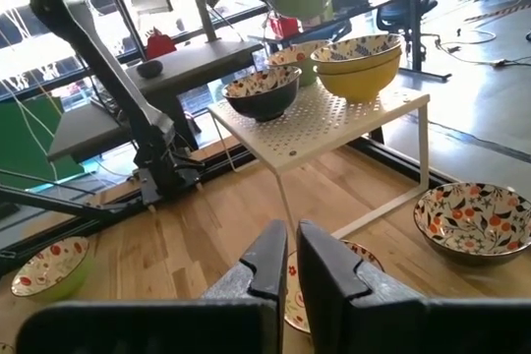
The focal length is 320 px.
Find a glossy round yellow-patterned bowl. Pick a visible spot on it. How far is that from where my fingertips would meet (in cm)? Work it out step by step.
Where the fingertips would meet: pixel (294, 231), depth ≈ 10.9 cm
Glossy round yellow-patterned bowl: pixel (357, 87), depth ≈ 41.3 cm
Forward = object depth - fingertip depth = 41.3 - 10.9 = 30.4 cm
Right of the fingertips ≈ 11.1 cm
Down from the fingertips ≈ -13.6 cm
Distance = sqrt(forward^2 + right^2 + down^2) = sqrt(30.4^2 + 11.1^2 + (-13.6)^2) = 35.1 cm
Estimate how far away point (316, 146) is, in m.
0.38
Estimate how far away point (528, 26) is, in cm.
331.0
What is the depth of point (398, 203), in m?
0.48
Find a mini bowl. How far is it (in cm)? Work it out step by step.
Location: (261, 93)
Opposite edges: (231, 106), (298, 84)
Size in pixels = sqrt((298 - 231)^2 + (106 - 84)^2) = 71 px
Physical size ≈ 9.9 cm
Distance = focal length * physical size / size in pixels = 320 * 9.9 / 71 = 44.6 cm
